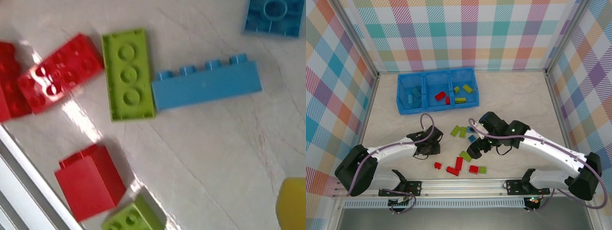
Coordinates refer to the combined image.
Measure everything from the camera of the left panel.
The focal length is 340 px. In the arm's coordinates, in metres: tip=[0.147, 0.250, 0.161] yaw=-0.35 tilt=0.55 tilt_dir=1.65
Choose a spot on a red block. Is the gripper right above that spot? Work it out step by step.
Red block: pixel (90, 181)
Going straight down, the gripper lands at: (162, 126)
Offset right in the picture ≈ -0.046 m
Offset up in the picture ≈ -0.033 m
Picture right, in the arm's axes = (cos(yaw), sin(yaw)) = (cos(-0.35), sin(-0.35)) = (0.939, -0.343)
Picture up, in the arm's axes = (-sin(yaw), cos(yaw)) = (0.343, 0.939)
Move = offset right × picture right + offset up × picture up = -0.046 × (0.939, -0.343) + (-0.033) × (0.343, 0.939) = (-0.055, -0.015) m
Target = tip + move = (0.147, 0.250) + (-0.055, -0.015) = (0.092, 0.235) m
Distance to move = √((-0.055)² + (-0.015)²) = 0.057 m
Lined up (within 0.02 m)? 0.057 ≥ 0.02, so no
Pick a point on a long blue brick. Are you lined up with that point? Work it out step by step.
Long blue brick: pixel (206, 87)
Going straight down, the gripper lands at: (162, 126)
Offset right in the picture ≈ 0.031 m
Offset up in the picture ≈ 0.028 m
Picture right, in the arm's axes = (cos(yaw), sin(yaw)) = (cos(-0.35), sin(-0.35)) = (0.939, -0.343)
Picture up, in the arm's axes = (-sin(yaw), cos(yaw)) = (0.343, 0.939)
Move = offset right × picture right + offset up × picture up = 0.031 × (0.939, -0.343) + 0.028 × (0.343, 0.939) = (0.039, 0.016) m
Target = tip + move = (0.147, 0.250) + (0.039, 0.016) = (0.186, 0.266) m
Distance to move = √(0.039² + 0.016²) = 0.042 m
Lined up (within 0.02 m)? 0.042 ≥ 0.02, so no
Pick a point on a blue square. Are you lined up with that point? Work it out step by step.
Blue square: pixel (275, 8)
Going straight down, the gripper lands at: (162, 126)
Offset right in the picture ≈ 0.073 m
Offset up in the picture ≈ 0.077 m
Picture right, in the arm's axes = (cos(yaw), sin(yaw)) = (cos(-0.35), sin(-0.35)) = (0.939, -0.343)
Picture up, in the arm's axes = (-sin(yaw), cos(yaw)) = (0.343, 0.939)
Move = offset right × picture right + offset up × picture up = 0.073 × (0.939, -0.343) + 0.077 × (0.343, 0.939) = (0.095, 0.047) m
Target = tip + move = (0.147, 0.250) + (0.095, 0.047) = (0.242, 0.297) m
Distance to move = √(0.095² + 0.047²) = 0.106 m
Lined up (within 0.02 m)? 0.106 ≥ 0.02, so no
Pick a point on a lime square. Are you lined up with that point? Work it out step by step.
Lime square: pixel (133, 223)
Going straight down, the gripper lands at: (162, 126)
Offset right in the picture ≈ -0.019 m
Offset up in the picture ≈ -0.064 m
Picture right, in the arm's axes = (cos(yaw), sin(yaw)) = (cos(-0.35), sin(-0.35)) = (0.939, -0.343)
Picture up, in the arm's axes = (-sin(yaw), cos(yaw)) = (0.343, 0.939)
Move = offset right × picture right + offset up × picture up = -0.019 × (0.939, -0.343) + (-0.064) × (0.343, 0.939) = (-0.040, -0.054) m
Target = tip + move = (0.147, 0.250) + (-0.040, -0.054) = (0.107, 0.196) m
Distance to move = √((-0.040)² + (-0.054)²) = 0.067 m
Lined up (within 0.02 m)? 0.067 ≥ 0.02, so no
